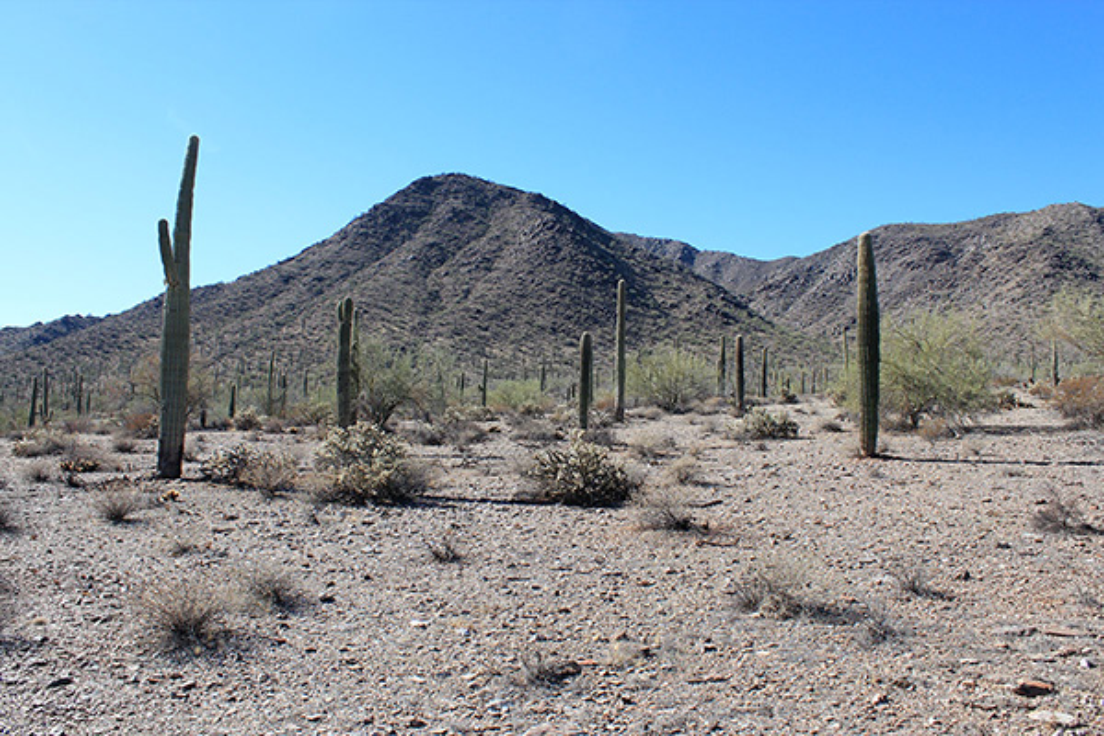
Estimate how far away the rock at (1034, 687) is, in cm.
410.5
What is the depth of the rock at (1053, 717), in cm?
377.7
